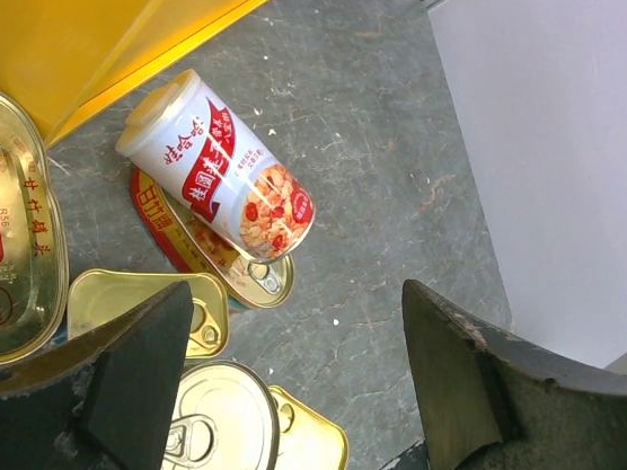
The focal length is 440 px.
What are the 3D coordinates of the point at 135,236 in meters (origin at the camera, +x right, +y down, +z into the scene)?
(-0.129, 0.001, 0.315)

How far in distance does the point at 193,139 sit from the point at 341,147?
0.310m

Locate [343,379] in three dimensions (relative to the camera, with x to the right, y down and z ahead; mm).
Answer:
(29, 141, 432)

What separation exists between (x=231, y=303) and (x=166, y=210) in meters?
0.086

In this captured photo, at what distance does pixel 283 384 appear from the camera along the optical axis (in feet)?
1.238

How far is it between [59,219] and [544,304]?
0.790 metres

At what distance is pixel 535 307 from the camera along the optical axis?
799mm

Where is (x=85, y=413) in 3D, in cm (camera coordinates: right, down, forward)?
(-4.0, 3.1, 7.5)

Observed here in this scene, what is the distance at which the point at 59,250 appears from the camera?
0.771 feet

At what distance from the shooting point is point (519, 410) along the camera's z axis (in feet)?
0.230

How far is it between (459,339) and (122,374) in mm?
72

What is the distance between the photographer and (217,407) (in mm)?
213

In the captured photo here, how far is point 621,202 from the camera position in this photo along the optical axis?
706 millimetres

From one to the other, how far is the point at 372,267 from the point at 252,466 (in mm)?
322

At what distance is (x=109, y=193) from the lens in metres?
0.309

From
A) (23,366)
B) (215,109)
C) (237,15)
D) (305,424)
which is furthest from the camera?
(237,15)

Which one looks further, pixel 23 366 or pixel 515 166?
pixel 515 166

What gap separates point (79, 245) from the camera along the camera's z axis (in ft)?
0.932

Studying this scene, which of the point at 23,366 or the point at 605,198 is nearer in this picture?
the point at 23,366

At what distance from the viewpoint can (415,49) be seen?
77.8cm

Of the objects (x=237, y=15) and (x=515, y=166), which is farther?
(x=515, y=166)

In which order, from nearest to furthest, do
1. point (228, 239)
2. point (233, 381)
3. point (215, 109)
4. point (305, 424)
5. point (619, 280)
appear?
1. point (233, 381)
2. point (215, 109)
3. point (228, 239)
4. point (305, 424)
5. point (619, 280)

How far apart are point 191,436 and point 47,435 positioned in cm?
15.0
